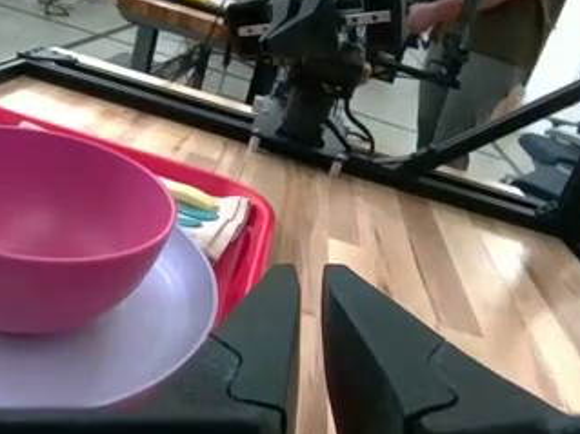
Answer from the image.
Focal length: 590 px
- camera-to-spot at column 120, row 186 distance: 37.1 centimetres
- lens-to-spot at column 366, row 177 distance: 75.5 centimetres
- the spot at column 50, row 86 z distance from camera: 72.8 centimetres
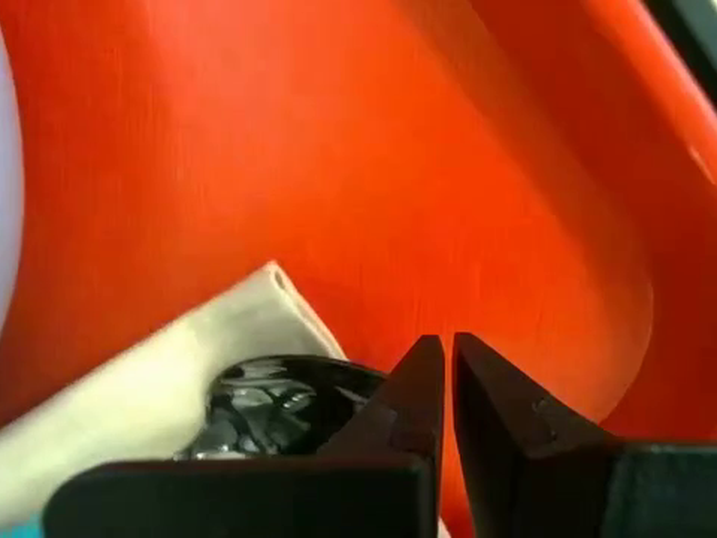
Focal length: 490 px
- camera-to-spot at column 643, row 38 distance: 9.1 centimetres
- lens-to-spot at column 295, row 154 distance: 12.5 centimetres
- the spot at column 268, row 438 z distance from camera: 12.9 centimetres
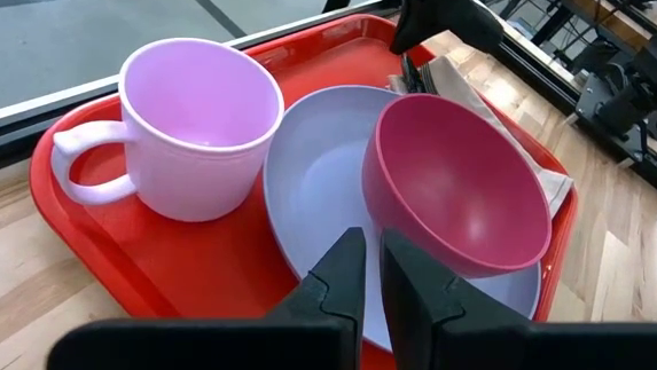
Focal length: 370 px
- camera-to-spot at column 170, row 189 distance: 21.7 centimetres
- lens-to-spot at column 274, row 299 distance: 25.2 centimetres
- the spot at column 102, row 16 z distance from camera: 150.6 centimetres
